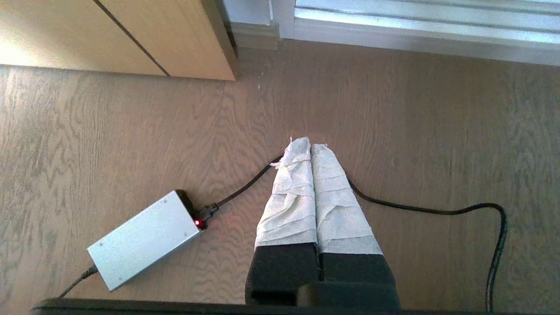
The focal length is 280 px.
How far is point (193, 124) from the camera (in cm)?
67.0
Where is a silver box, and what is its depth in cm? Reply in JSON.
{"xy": [160, 228], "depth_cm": 58.6}
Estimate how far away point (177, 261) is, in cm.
62.8
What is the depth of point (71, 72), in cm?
68.7
